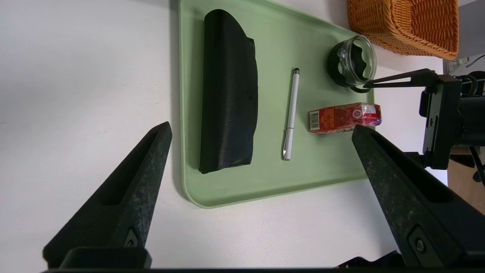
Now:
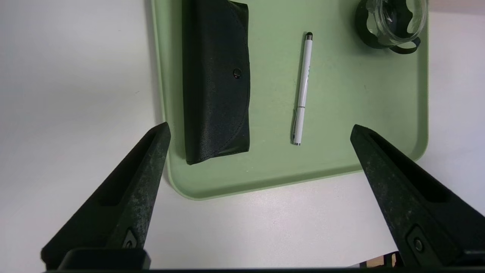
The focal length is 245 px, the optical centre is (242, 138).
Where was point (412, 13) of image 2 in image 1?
[366, 64]
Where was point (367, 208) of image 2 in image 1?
[337, 218]
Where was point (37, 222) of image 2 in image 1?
[45, 230]
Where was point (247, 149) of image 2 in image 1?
[249, 162]
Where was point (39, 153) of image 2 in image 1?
[57, 156]
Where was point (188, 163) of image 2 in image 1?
[202, 171]
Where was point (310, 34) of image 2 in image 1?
[297, 69]
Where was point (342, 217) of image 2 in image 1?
[319, 225]
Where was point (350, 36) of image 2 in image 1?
[323, 75]
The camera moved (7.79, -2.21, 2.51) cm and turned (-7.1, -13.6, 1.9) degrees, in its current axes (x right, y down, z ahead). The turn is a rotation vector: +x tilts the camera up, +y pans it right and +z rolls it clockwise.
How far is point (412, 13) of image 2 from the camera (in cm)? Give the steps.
Match in image 1: (366, 64)
Lens distortion: small
Corrected for the turn = (366, 64) rotated by (7.1, 13.6, -1.9) degrees = (457, 6)
Disparity in x = 457 - 412 = 45 px
Pixels from centre = 457 - 242 = 215 px
Depth = (focal length * move right - pixels from centre * move ahead) / disparity = (245 * 7.79 - 215 * 2.51) / 45 = (1908.55 - 539.65) / 45 = 1368.9 / 45 = 30.4 cm
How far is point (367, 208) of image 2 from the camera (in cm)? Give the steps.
Match in image 1: (337, 218)
Lens distortion: small
Corrected for the turn = (337, 218) rotated by (7.1, 13.6, -1.9) degrees = (410, 189)
Disparity in x = 410 - 367 = 43 px
Pixels from centre = 410 - 242 = 168 px
Depth = (focal length * move right - pixels from centre * move ahead) / disparity = (245 * 7.79 - 168 * 2.51) / 43 = (1908.55 - 421.68) / 43 = 1486.87 / 43 = 34.6 cm
